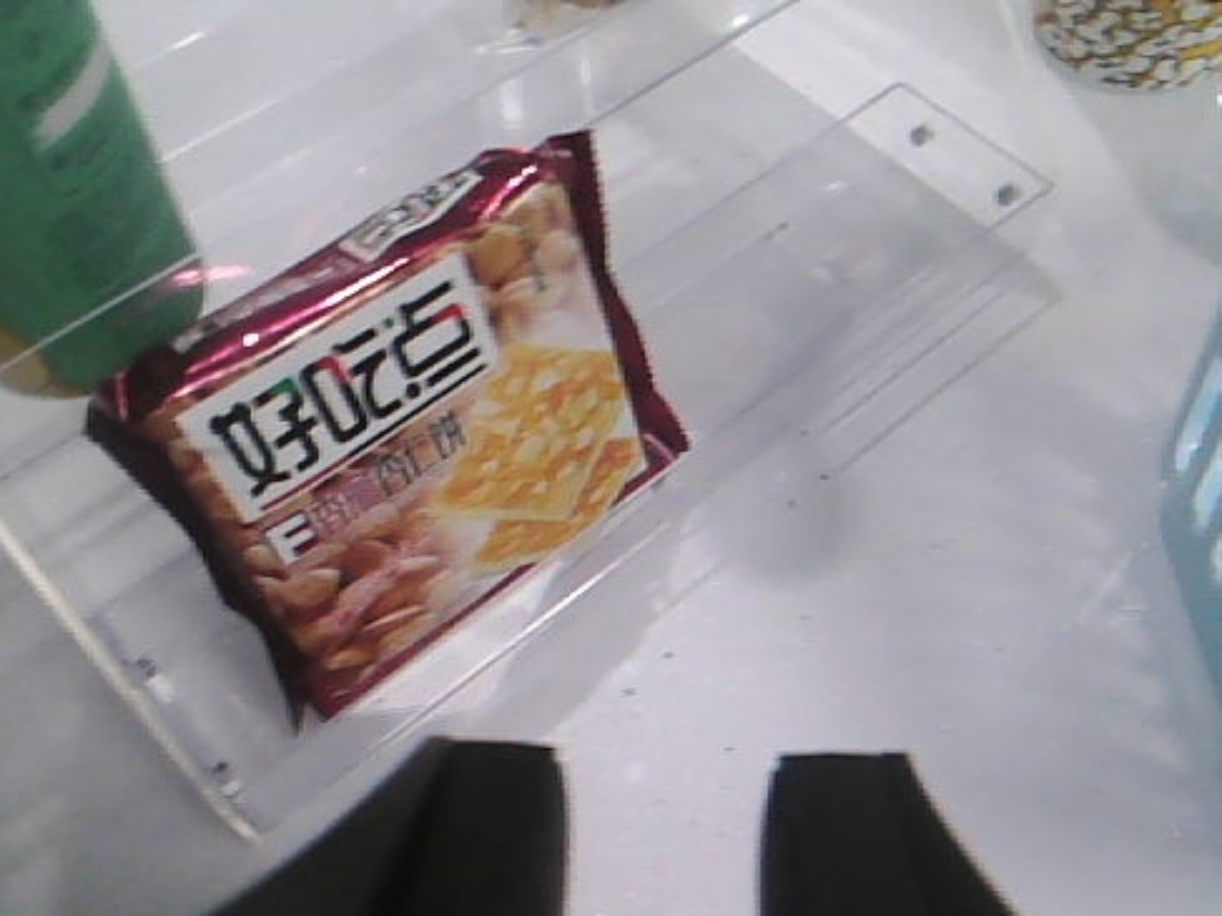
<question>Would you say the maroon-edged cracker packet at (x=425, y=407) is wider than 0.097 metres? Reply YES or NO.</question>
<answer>YES</answer>
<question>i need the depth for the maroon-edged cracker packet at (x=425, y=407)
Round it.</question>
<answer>0.33 metres</answer>
